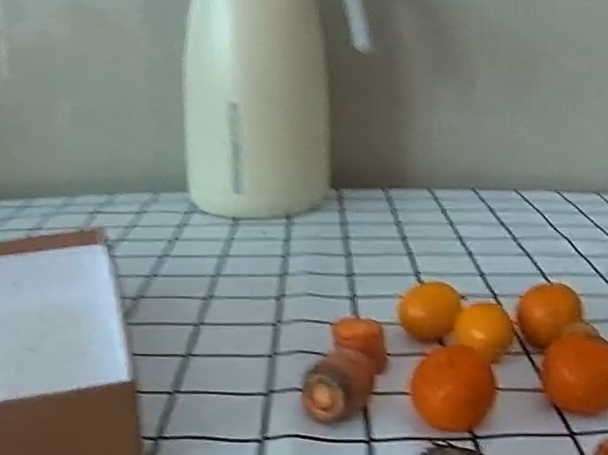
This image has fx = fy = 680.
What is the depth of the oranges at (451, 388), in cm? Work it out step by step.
True size ~ 3.9 cm
Edges: (408, 388), (497, 388)
Size in the image = 497 - 408 = 89 px
Distance = focal length * true size / size in the image = 680 * 3.9 / 89 = 29.8 cm
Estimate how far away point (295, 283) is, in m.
0.457
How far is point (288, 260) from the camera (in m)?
0.498
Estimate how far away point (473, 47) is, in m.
0.644
